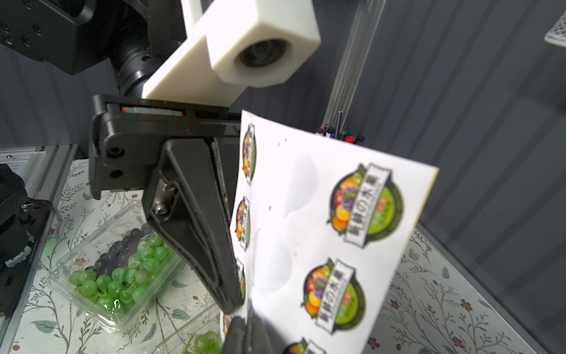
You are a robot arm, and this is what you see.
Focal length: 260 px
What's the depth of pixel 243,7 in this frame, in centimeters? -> Approximately 7.9 cm.
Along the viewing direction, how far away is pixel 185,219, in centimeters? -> I'd say 15.0 cm.
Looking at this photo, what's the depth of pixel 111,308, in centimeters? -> It's 28.0 cm away.
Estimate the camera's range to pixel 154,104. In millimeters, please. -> Estimated at 127 mm.
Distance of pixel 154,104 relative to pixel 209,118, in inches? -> That's roughly 1.3 in.
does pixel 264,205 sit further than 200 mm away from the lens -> No.
